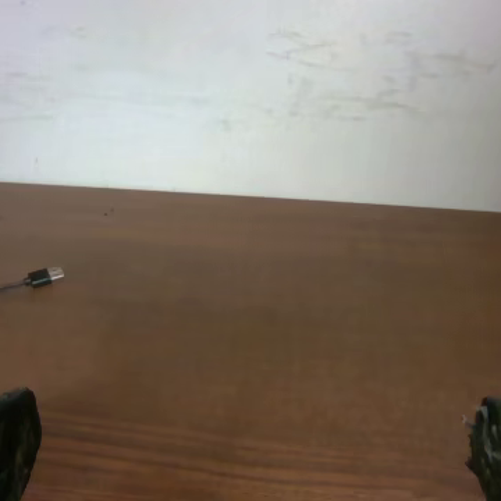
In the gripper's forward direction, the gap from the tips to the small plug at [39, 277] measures 30.4 cm.
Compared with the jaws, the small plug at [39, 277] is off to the left.
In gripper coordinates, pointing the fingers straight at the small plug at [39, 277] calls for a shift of 21.2 cm left and 12.9 cm down.
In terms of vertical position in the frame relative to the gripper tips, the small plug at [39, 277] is further up.
